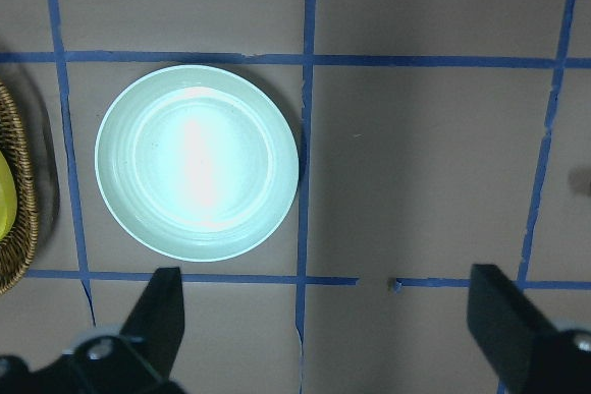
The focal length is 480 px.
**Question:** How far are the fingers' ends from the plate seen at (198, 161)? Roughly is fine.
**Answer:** Around 34 centimeters, I'd say.

